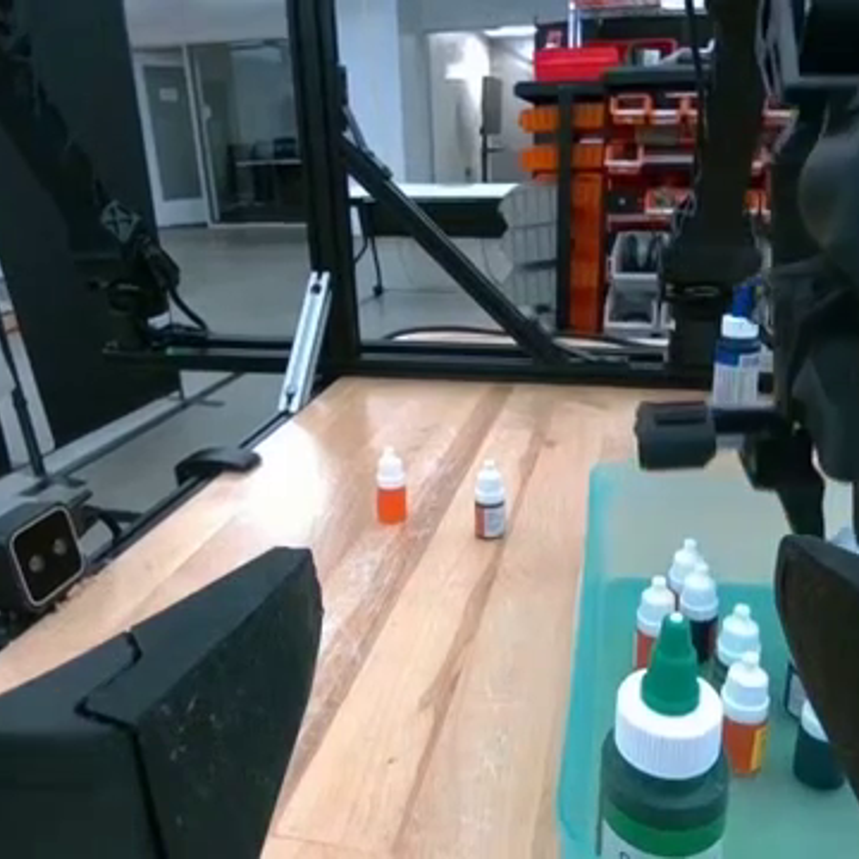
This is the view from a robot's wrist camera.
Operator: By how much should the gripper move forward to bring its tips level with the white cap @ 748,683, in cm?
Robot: 14.2 centimeters or so.
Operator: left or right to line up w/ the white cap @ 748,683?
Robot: Should be right.
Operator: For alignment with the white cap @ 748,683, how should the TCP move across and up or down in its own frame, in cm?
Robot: The in-plane displacement from the gripper axis to the white cap @ 748,683 amounts to 9.2 centimeters to the right and 13.3 centimeters down.
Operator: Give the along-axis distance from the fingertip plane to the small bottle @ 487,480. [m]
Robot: Approx. 0.343 meters.
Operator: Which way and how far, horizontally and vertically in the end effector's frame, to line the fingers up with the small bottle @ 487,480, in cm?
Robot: You'd move 0.3 centimeters to the left and 14.0 centimeters down.
